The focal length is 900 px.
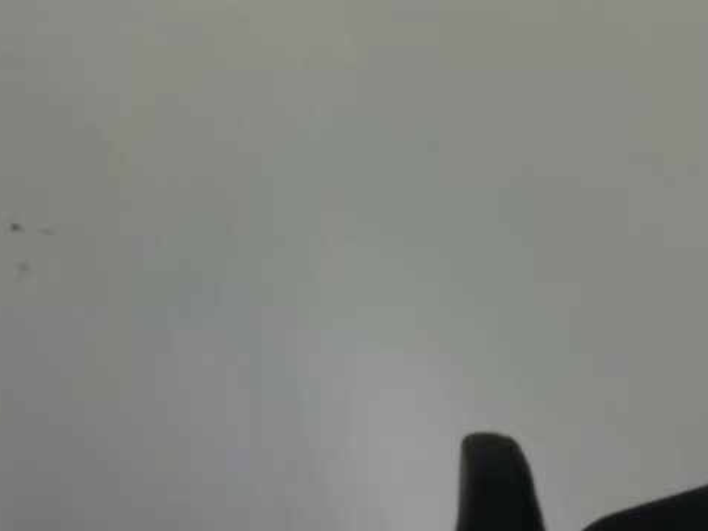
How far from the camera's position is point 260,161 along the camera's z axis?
1.522ft

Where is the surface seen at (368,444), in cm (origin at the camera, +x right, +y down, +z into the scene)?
(0.7, 8.5, 42.7)

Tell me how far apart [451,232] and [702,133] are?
15.0cm

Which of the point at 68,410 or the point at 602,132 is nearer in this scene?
the point at 68,410

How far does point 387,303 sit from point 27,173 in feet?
0.621

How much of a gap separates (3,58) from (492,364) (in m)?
0.292

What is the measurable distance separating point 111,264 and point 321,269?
0.102 m

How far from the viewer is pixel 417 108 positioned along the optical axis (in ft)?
1.576

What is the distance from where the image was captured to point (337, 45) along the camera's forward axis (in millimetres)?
488

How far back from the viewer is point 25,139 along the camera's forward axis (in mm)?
456

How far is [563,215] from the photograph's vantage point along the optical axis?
18.50 inches

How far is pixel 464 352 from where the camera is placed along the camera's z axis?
17.48 inches

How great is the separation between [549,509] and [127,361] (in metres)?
0.211

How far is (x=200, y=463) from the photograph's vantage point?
0.418m

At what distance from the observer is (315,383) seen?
1.421 ft

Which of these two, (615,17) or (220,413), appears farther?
(615,17)

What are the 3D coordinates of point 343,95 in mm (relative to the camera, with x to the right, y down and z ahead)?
(-5, -89, 479)

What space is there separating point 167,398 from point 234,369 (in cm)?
3.4

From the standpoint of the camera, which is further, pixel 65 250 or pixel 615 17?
pixel 615 17

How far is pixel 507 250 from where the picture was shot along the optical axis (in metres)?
0.462

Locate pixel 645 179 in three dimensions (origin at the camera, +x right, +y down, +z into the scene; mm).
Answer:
(153, -45, 480)
